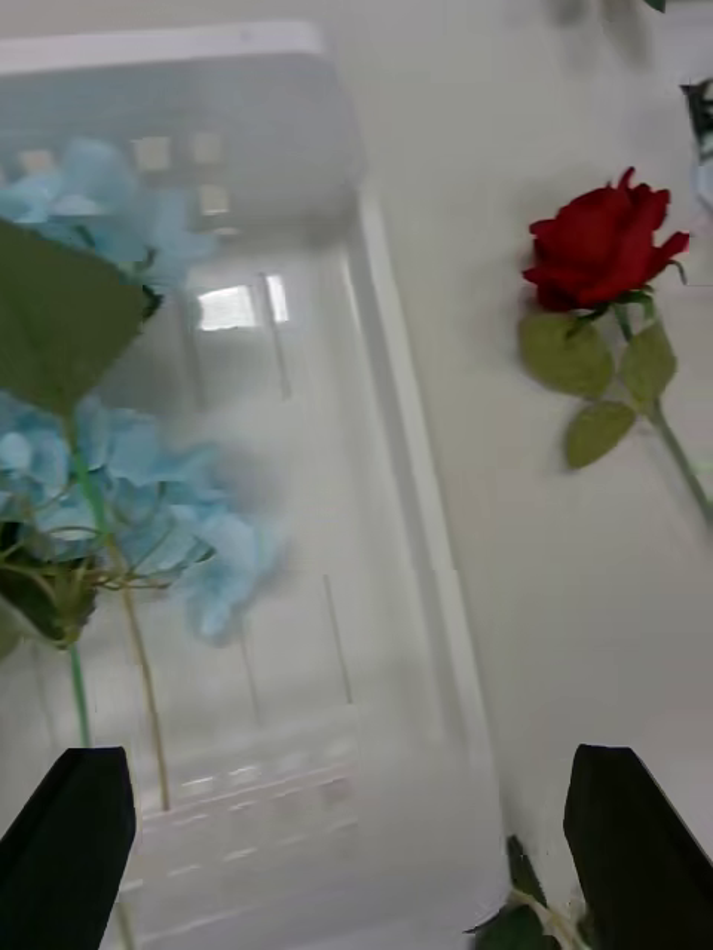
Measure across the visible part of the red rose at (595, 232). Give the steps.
Actual span ≈ 5.9 cm
Edge pixels: (576, 198), (627, 290)
Apparent span = √((627 − 576)² + (290 − 198)²) = 105 px
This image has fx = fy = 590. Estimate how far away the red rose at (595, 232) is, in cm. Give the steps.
Distance from the camera = focal length × actual span / apparent span = 590 × 5.9 / 105 = 33.2 cm
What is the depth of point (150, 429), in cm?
27.5
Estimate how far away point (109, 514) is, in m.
0.265
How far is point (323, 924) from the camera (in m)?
0.222
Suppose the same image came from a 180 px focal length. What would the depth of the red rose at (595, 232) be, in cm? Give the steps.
Distance from the camera = focal length × actual span / apparent span = 180 × 5.9 / 105 = 10.1 cm
